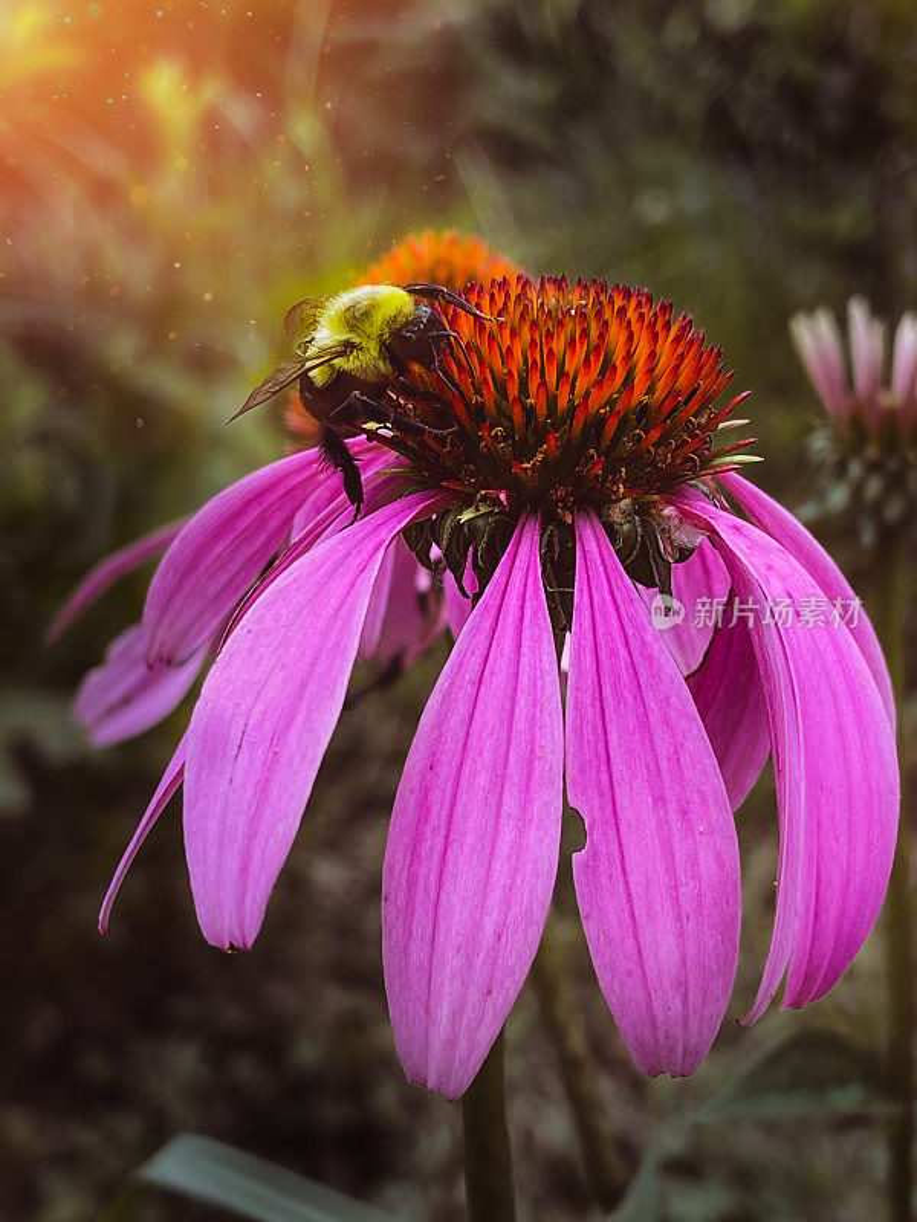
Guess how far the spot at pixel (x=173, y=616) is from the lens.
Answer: Looks like 17.2 cm.
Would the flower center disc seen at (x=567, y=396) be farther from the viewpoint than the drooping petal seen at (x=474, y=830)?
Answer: yes
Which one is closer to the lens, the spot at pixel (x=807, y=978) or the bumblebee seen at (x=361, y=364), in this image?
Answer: The spot at pixel (x=807, y=978), it seems.
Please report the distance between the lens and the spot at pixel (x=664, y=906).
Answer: Estimated at 12.8 cm.
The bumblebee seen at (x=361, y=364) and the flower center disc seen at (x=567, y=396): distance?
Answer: I'd say 1.9 cm.
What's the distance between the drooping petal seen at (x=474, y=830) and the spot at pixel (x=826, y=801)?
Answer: Around 2.7 cm, point to point.
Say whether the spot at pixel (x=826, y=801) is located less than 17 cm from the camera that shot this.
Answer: yes
